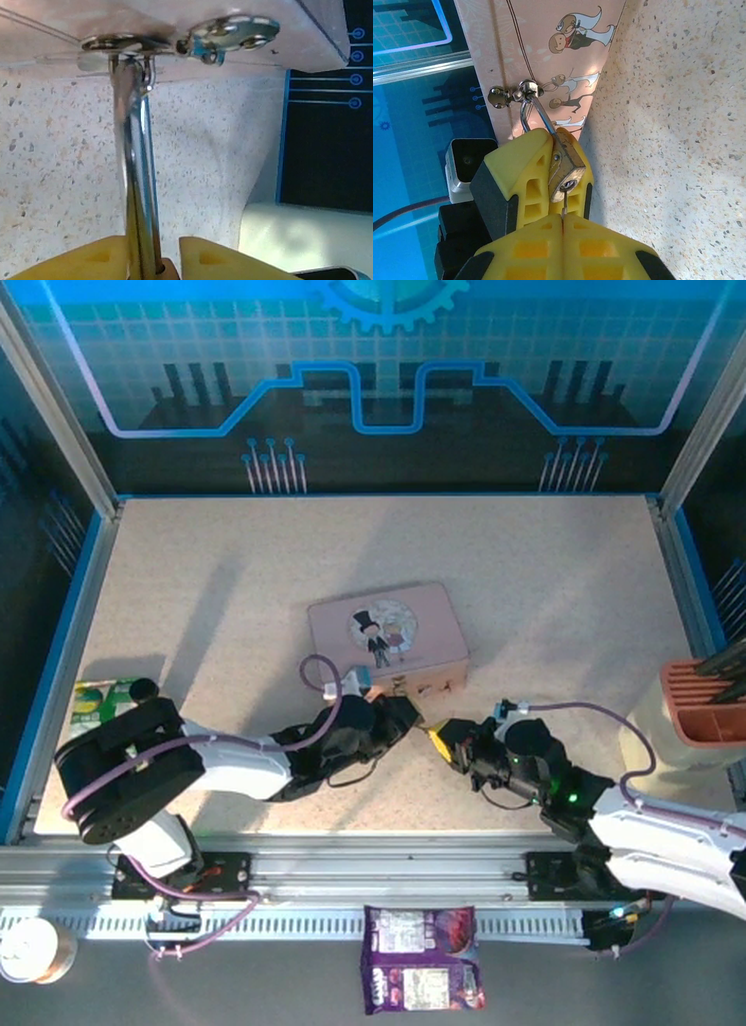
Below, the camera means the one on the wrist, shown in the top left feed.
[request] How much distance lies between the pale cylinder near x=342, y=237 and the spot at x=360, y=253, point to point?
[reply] The pale cylinder near x=342, y=237 and the spot at x=360, y=253 sit about 0.020 m from each other.
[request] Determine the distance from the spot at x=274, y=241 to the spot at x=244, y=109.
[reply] The real-world distance between the spot at x=274, y=241 and the spot at x=244, y=109 is approximately 0.131 m.
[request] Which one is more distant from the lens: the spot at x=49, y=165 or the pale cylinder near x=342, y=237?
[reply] Comparing the pale cylinder near x=342, y=237 and the spot at x=49, y=165, the more distant object is the pale cylinder near x=342, y=237.
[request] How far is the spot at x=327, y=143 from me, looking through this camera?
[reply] By my estimate, the spot at x=327, y=143 is 0.645 m from the camera.
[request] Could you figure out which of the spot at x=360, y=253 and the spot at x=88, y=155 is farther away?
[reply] Comparing the spot at x=360, y=253 with the spot at x=88, y=155, the object at greater depth is the spot at x=360, y=253.
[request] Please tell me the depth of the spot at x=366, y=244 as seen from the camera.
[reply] The distance between the lens and the spot at x=366, y=244 is 0.385 m.
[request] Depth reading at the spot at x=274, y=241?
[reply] Along the camera's viewing axis, the spot at x=274, y=241 is 0.415 m out.
